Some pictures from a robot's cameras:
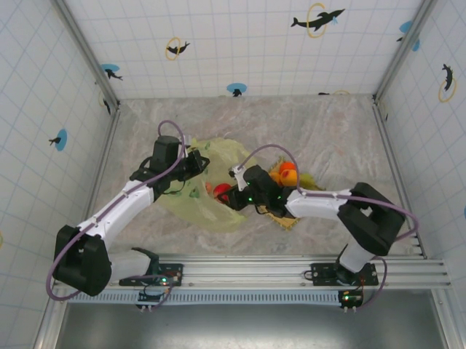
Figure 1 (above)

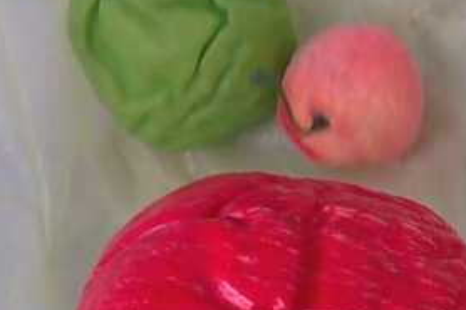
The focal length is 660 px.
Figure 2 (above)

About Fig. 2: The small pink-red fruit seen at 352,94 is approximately 4.0 cm in width.
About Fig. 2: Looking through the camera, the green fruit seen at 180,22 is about 17.6 cm away.
